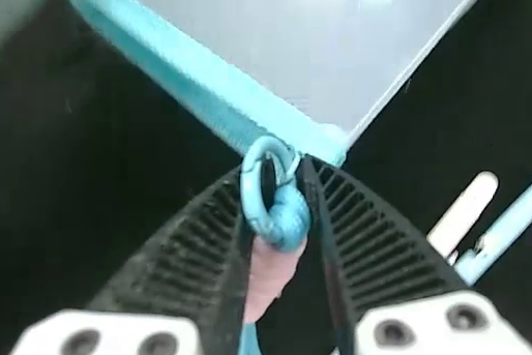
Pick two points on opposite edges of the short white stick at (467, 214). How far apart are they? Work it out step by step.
Real size ≈ 1.4 cm
Edges: (453, 203), (475, 221)
Apparent size = √((475 − 453)² + (221 − 203)²) = 28 px
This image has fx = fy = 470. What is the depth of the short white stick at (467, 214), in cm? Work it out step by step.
Depth = focal length × real size / apparent size = 470 × 1.4 / 28 = 23.5 cm
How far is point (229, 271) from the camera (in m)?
0.092
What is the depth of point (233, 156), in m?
0.221
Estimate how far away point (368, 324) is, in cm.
7.7
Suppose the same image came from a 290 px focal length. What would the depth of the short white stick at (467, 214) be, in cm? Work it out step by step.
Depth = focal length × real size / apparent size = 290 × 1.4 / 28 = 14.5 cm
